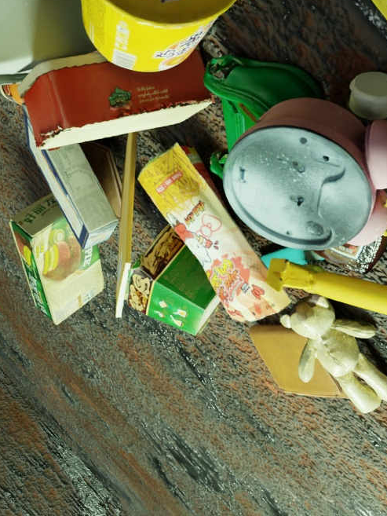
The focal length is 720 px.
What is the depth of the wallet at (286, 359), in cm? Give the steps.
Edges: (250, 327), (346, 397)
Actual span ≈ 14.8 cm
Span in pixels = √((346 − 250)² + (397 − 327)²) = 119 px
Depth = focal length × actual span / span in pixels = 720 × 14.8 / 119 = 89.5 cm
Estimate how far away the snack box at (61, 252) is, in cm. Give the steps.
Edges: (17, 213), (85, 304)
Actual span ≈ 18.7 cm
Span in pixels = √((85 − 17)² + (304 − 213)²) = 114 px
Depth = focal length × actual span / span in pixels = 720 × 18.7 / 114 = 118.1 cm
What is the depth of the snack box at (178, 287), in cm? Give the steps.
Edges: (140, 258), (213, 312)
Actual span ≈ 11.6 cm
Span in pixels = √((213 − 140)² + (312 − 258)²) = 91 px
Depth = focal length × actual span / span in pixels = 720 × 11.6 / 91 = 91.8 cm
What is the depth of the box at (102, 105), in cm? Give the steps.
Edges: (22, 107), (204, 70)
Actual span ≈ 17.7 cm
Span in pixels = √((204 − 22)² + (107 − 70)²) = 186 px
Depth = focal length × actual span / span in pixels = 720 × 17.7 / 186 = 68.5 cm
